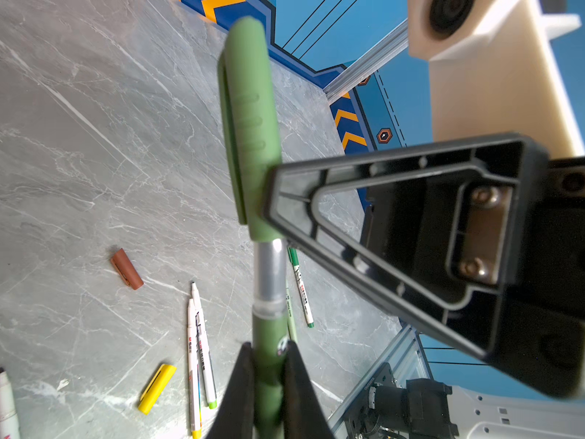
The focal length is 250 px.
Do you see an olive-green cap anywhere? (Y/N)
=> Y.
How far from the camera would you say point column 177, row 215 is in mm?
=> Around 305 millimeters.
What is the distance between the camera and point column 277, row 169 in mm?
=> Looks like 67 millimeters.
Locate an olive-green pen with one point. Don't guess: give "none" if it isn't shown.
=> column 268, row 328
